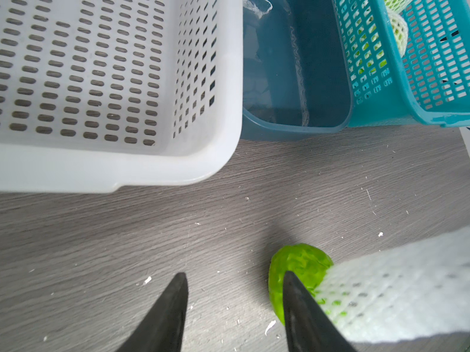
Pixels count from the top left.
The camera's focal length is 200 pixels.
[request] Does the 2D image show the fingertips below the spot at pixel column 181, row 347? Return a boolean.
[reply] false
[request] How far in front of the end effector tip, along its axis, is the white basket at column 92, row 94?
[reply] roughly 5.2 inches
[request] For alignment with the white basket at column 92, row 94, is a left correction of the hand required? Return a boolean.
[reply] true
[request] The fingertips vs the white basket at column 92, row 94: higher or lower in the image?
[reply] lower
